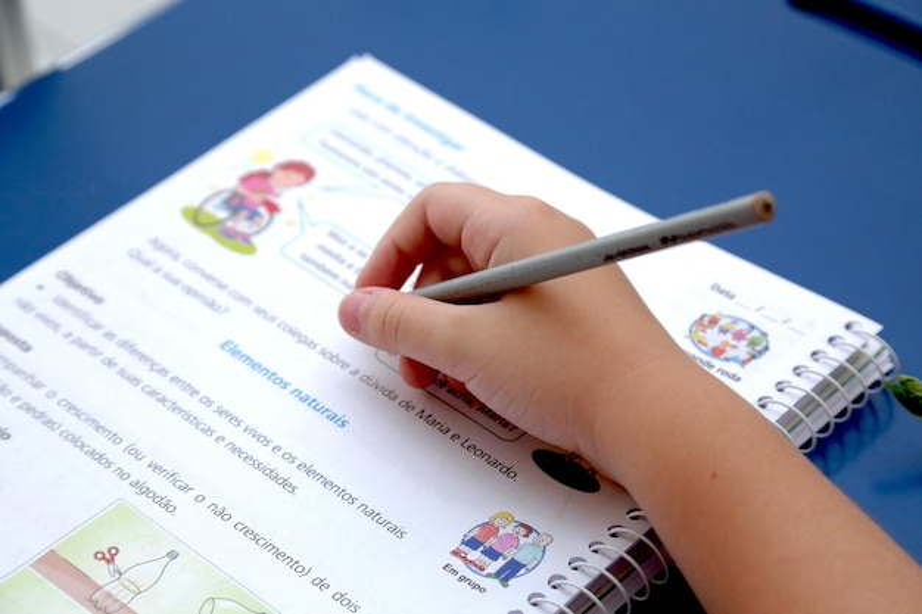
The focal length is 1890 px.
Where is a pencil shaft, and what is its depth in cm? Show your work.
Location: (604, 251)
Edge pixels: (413, 292), (772, 203)
Span in pixels = sqrt((772 - 413)^2 + (292 - 203)^2) = 370 px
Actual span: about 11.5 cm
Depth = focal length * actual span / span in pixels = 1890 * 11.5 / 370 = 58.7 cm
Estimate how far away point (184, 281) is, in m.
0.719
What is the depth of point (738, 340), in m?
0.696
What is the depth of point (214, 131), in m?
0.795
